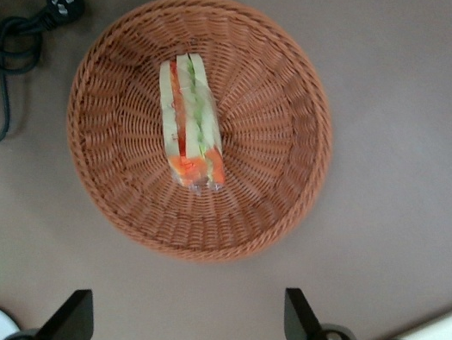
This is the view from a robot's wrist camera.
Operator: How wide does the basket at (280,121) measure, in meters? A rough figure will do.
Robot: roughly 0.28 m
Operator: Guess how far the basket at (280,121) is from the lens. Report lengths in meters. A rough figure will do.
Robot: roughly 0.39 m
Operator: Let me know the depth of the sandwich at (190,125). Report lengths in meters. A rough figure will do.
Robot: roughly 0.30 m
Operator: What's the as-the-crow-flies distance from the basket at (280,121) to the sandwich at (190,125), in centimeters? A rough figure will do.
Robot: roughly 13 cm
